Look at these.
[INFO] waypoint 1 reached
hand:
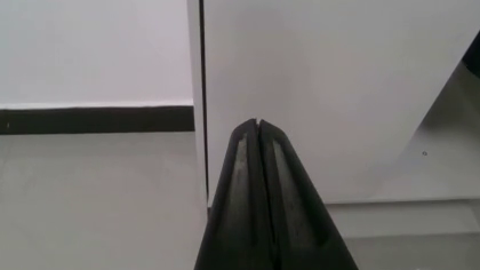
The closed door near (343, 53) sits 11.7 in from the camera.
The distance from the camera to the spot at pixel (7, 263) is 20.4 in.
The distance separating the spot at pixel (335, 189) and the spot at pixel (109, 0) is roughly 15.1 in.
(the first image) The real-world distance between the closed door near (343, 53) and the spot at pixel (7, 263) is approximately 21.1 in.
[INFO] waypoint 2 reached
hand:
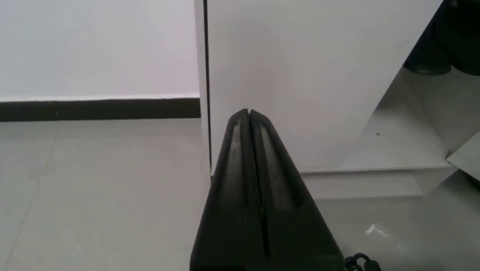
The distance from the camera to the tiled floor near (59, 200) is 21.3 in.
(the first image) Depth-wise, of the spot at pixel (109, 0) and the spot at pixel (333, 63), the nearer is the spot at pixel (333, 63).
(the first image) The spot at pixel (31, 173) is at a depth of 23.8 in.
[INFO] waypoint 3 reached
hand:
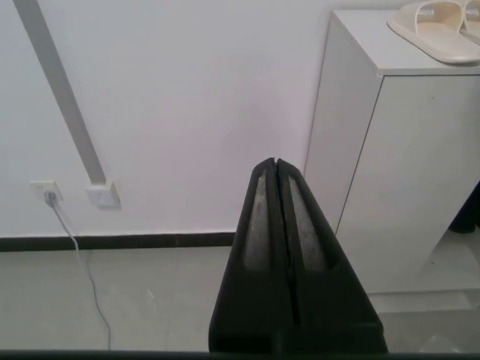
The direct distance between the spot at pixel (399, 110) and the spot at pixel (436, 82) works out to 2.1 in.
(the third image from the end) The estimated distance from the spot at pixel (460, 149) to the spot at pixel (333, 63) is 13.3 in.
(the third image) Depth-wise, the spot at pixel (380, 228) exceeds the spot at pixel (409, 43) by 6.0 in.
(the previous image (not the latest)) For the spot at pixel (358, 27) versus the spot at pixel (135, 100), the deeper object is the spot at pixel (135, 100).
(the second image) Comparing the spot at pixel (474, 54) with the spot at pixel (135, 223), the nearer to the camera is the spot at pixel (474, 54).
